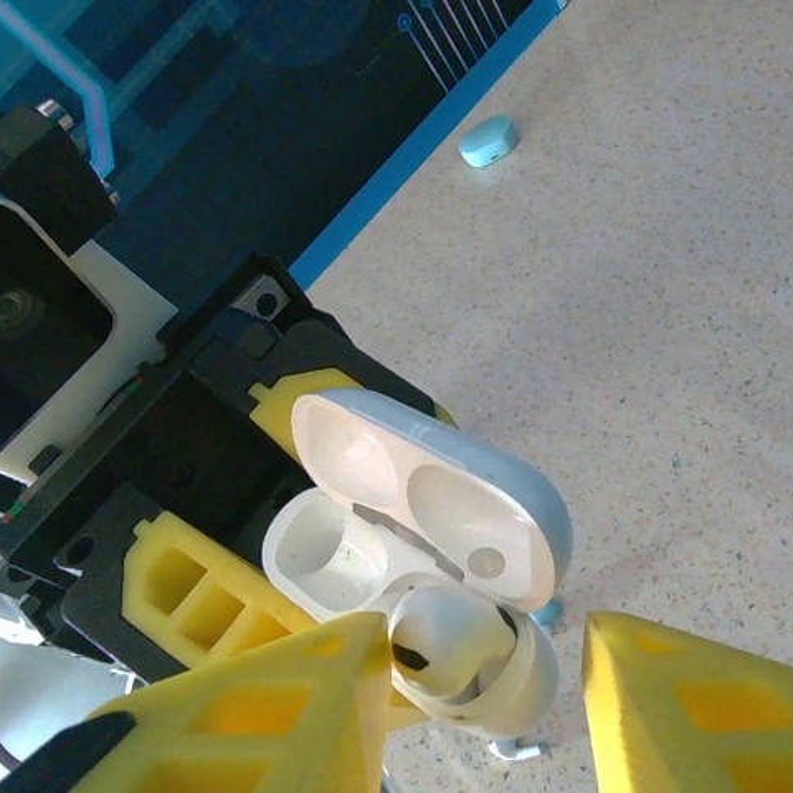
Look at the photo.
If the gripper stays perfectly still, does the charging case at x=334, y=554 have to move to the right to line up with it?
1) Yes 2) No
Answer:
1
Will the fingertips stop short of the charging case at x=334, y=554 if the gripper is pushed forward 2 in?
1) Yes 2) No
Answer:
2
